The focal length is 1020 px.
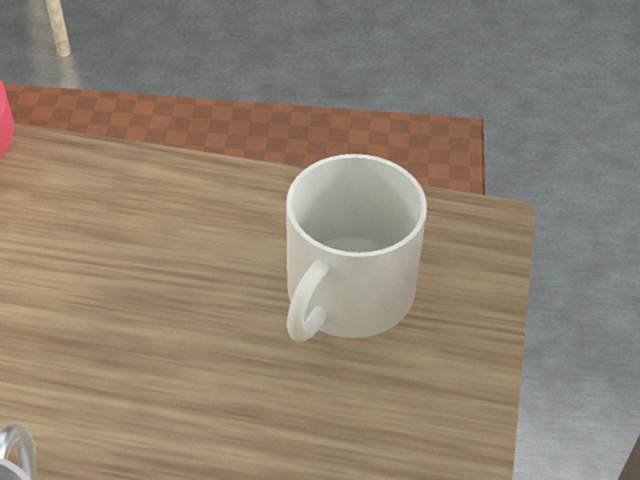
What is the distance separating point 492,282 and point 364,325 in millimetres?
100

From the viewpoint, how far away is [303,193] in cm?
64.6

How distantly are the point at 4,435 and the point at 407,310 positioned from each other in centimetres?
27.0

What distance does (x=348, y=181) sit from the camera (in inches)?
26.06

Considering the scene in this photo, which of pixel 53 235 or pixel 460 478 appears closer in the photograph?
pixel 460 478

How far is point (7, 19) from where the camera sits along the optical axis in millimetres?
2318

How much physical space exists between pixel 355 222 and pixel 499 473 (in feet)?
0.643

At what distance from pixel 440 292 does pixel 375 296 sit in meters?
0.072

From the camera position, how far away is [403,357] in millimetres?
643

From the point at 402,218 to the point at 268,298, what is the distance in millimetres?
103

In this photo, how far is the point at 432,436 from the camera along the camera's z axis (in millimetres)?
606

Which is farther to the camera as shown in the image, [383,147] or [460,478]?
[383,147]

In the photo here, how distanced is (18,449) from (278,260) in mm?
226

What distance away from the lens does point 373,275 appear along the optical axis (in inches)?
23.89

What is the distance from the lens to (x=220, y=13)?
7.697ft

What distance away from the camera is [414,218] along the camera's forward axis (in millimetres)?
646

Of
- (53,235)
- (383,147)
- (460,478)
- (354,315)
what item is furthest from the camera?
(383,147)

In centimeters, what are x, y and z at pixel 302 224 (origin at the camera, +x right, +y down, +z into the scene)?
(-1.1, -1.0, 66.7)

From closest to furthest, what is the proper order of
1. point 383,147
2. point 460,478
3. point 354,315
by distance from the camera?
point 460,478
point 354,315
point 383,147

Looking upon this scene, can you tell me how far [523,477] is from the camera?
5.181 feet

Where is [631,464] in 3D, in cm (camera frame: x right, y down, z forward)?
(35.6, 25.6, 116.2)

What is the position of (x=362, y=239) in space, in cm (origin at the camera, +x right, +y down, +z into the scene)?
(2.9, 0.0, 70.3)
